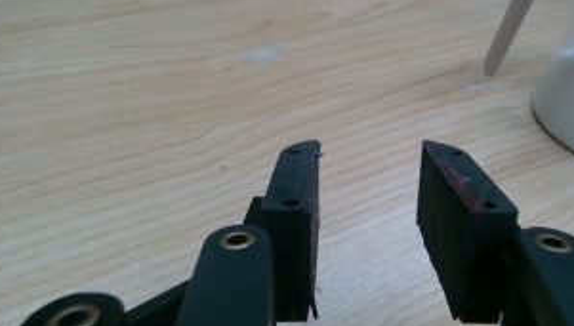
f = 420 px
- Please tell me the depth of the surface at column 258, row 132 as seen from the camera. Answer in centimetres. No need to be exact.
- ~20 centimetres.
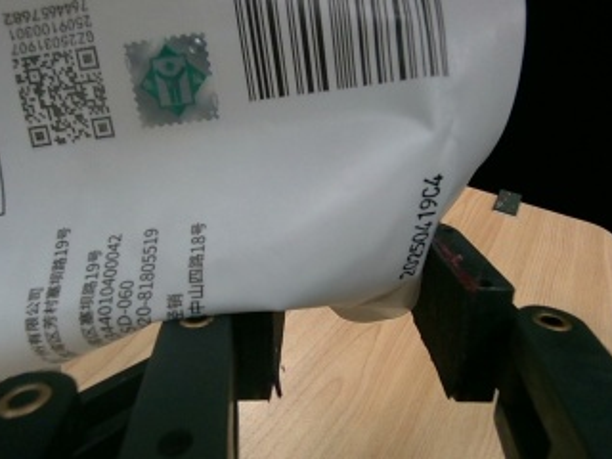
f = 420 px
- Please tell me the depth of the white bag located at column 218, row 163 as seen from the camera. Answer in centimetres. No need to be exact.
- ~7 centimetres.
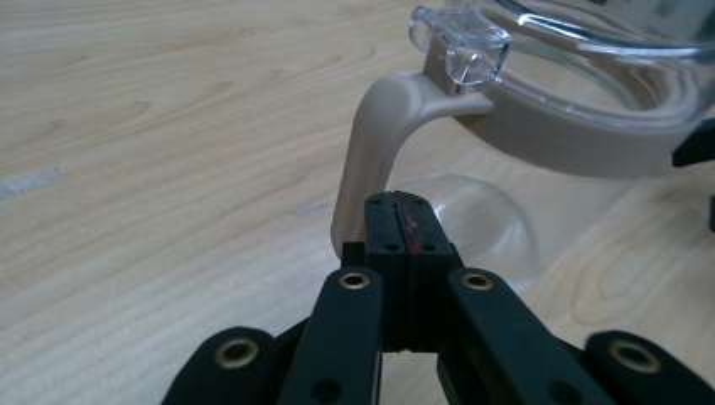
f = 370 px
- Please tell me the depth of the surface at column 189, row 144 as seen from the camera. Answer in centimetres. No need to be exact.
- ~19 centimetres.
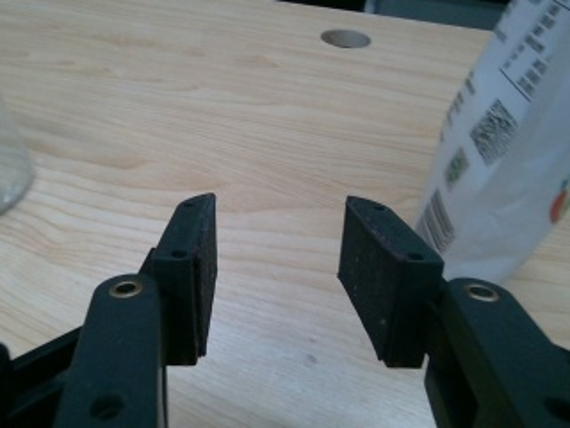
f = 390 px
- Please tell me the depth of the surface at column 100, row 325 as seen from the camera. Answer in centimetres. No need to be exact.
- ~6 centimetres.
